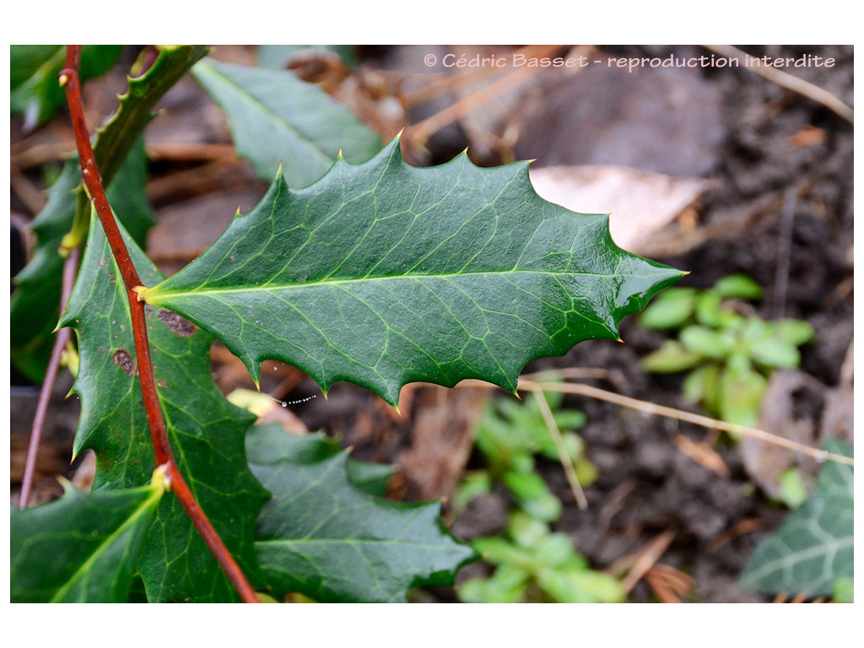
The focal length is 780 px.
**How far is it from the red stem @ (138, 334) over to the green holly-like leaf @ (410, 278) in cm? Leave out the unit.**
4.1

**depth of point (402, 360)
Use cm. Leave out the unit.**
11.7

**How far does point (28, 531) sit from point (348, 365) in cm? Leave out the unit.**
4.7

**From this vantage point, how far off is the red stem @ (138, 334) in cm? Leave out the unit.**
11.6

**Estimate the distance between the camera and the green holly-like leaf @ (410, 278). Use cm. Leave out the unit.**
11.7

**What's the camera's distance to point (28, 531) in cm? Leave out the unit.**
10.0

